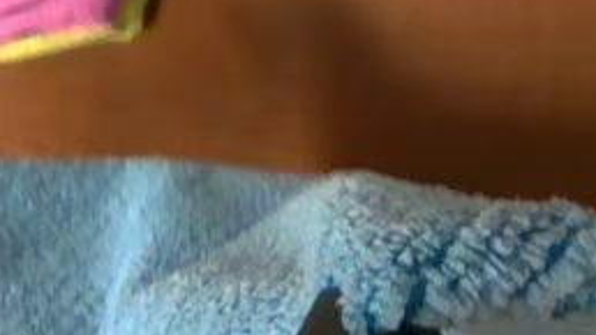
- Depth to the surface at (8,299), please.
1. 48.0 centimetres 2. 24.7 centimetres
- 2
- Depth to the surface at (185,100), please.
1. 14.5 centimetres 2. 27.5 centimetres 3. 52.2 centimetres
- 3
- Depth to the surface at (373,149), please.
1. 44.2 centimetres 2. 84.1 centimetres 3. 160.2 centimetres
- 1
- Depth to the surface at (229,232), please.
1. 40.8 centimetres 2. 21.7 centimetres 3. 6.1 centimetres 4. 11.5 centimetres
- 2
- Depth to the surface at (419,306), please.
1. 14.7 centimetres 2. 8.4 centimetres
- 2
- Depth to the surface at (289,79), please.
1. 92.8 centimetres 2. 48.8 centimetres
- 2
- Estimate the distance between the camera and the surface at (1,10).
1. 56.6 centimetres 2. 113.8 centimetres
- 1
